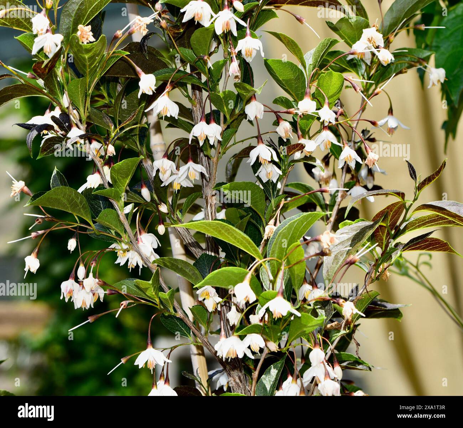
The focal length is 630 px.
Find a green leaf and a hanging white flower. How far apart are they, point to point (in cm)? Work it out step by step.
Green leaf: pixel (225, 234), depth ≈ 39.1 cm
Hanging white flower: pixel (278, 307), depth ≈ 38.3 cm
Gap across the image ≈ 5.5 cm
Depth gap = 39.1 − 38.3 = 0.8 cm
Distance = √(gap across the image² + depth gap²) = √(5.5² + 0.8²) = 5.6 cm
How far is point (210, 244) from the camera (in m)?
0.498
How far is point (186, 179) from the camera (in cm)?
47.6
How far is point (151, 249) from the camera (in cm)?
46.7
